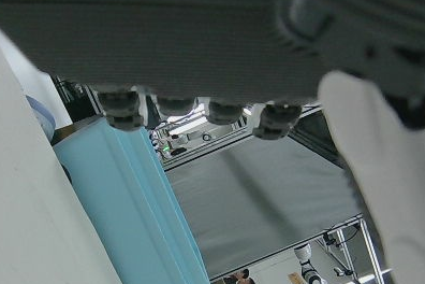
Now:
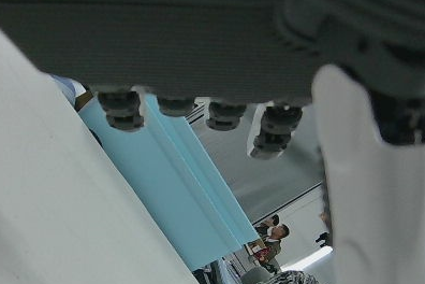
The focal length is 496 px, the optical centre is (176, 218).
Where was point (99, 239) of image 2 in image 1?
[44, 279]
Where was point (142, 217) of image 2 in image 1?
[99, 260]
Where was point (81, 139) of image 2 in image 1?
[49, 174]
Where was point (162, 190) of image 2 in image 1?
[125, 235]
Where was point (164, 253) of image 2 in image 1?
out of view
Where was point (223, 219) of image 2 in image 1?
[181, 273]
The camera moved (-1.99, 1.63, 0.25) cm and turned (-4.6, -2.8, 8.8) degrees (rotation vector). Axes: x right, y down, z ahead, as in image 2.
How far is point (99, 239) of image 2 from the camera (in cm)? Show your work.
Same point in image 1: (44, 279)
Lens distortion: small
Corrected for the turn = (44, 279) rotated by (4.6, 2.8, -8.8) degrees = (78, 256)
Parallax in x = 78 - 99 = -21 px
Pixels from centre = 78 - 176 = -98 px
Depth = (focal length × move right - pixels from centre × move ahead) / parallax = (496 × (-1.99) - (-98) × 0.25) / (-21) = (-987.04 - (-24.5)) / (-21) = -962.54 / (-21) = 45.8 cm
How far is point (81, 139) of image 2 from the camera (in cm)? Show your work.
Same point in image 1: (49, 174)
Lens distortion: small
Corrected for the turn = (49, 174) rotated by (4.6, 2.8, -8.8) degrees = (65, 153)
Parallax in x = 65 - 81 = -16 px
Pixels from centre = 65 - 176 = -111 px
Depth = (focal length × move right - pixels from centre × move ahead) / parallax = (496 × (-1.99) - (-111) × 0.25) / (-16) = (-987.04 - (-27.75)) / (-16) = -959.29 / (-16) = 60.0 cm
